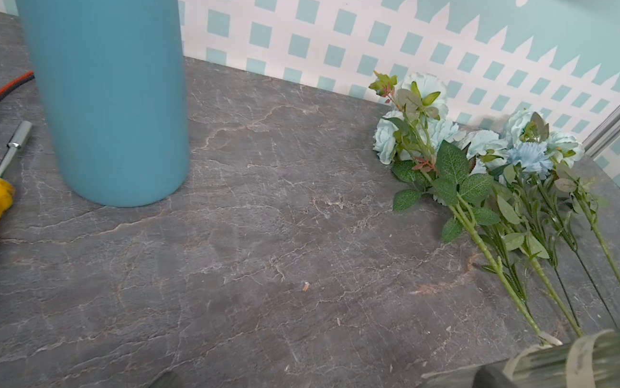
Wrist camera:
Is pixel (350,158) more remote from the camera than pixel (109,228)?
Yes.
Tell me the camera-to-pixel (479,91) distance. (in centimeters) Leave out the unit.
61.5
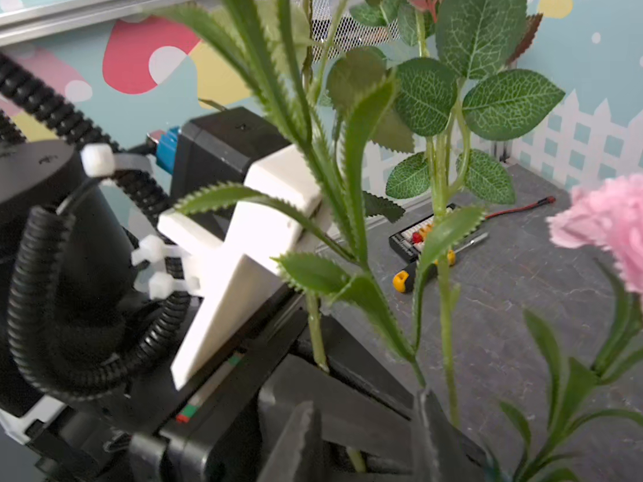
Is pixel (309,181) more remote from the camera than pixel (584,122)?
No.
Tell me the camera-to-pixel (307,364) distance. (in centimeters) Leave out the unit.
14.4
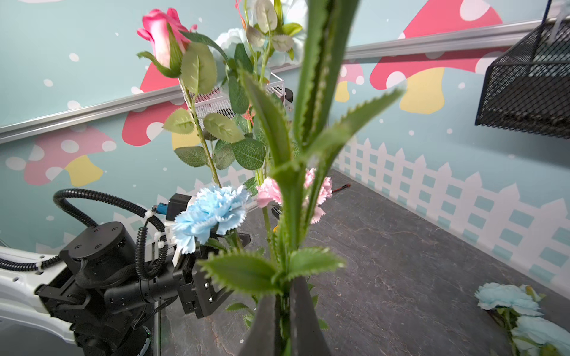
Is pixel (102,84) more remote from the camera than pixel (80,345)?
Yes.
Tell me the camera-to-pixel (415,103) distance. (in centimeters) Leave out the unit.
52.9
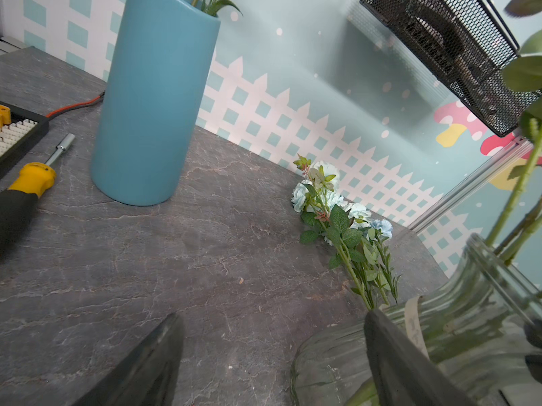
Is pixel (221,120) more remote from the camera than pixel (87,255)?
Yes.
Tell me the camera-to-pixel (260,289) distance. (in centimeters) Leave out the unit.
30.5
